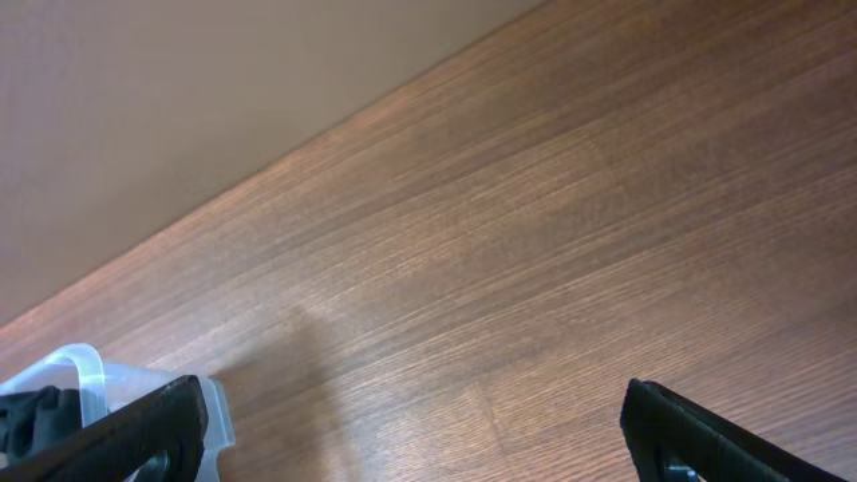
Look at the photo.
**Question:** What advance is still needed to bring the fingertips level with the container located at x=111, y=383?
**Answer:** Roughly 15.1 centimeters

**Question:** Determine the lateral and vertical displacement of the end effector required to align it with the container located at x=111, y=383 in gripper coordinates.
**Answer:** 21.3 centimeters left, 13.9 centimeters down

